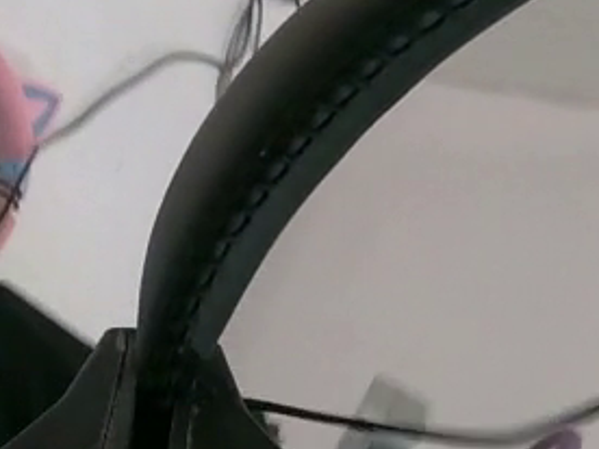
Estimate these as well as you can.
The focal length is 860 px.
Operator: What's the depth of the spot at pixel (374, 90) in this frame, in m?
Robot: 0.10 meters
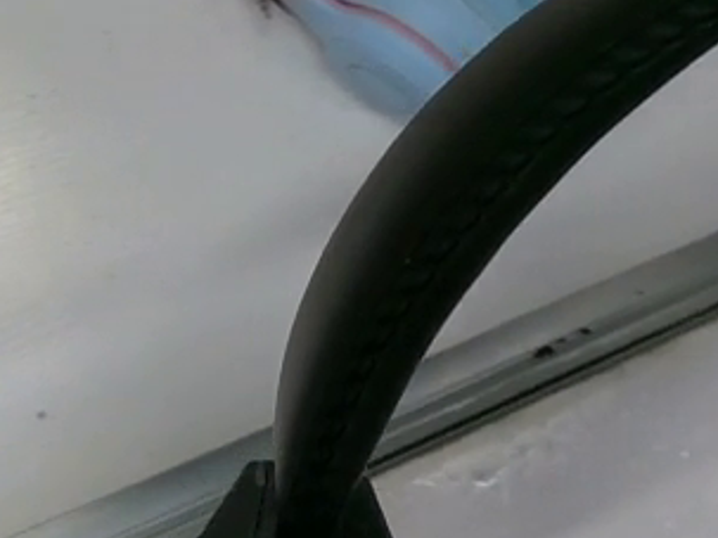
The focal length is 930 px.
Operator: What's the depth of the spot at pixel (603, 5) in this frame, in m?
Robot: 0.11 meters
